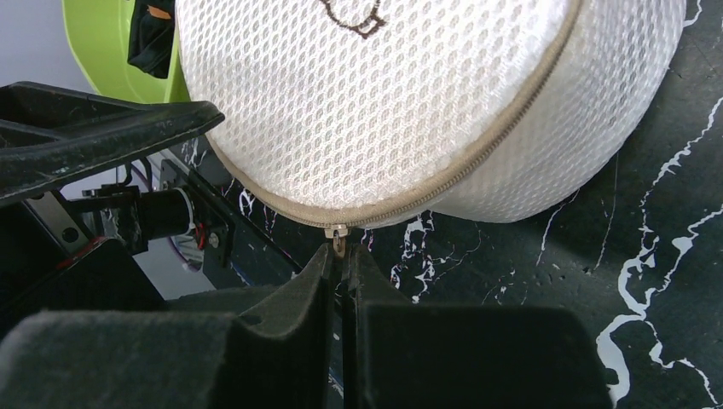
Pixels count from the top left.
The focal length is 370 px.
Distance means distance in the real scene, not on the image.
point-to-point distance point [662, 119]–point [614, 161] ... 1.0 in.
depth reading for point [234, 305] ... 5.9 in.
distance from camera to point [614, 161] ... 7.2 in.
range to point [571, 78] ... 4.1 in.
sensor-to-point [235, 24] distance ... 5.5 in.
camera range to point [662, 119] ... 6.7 in.
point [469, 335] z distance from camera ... 1.3 in.
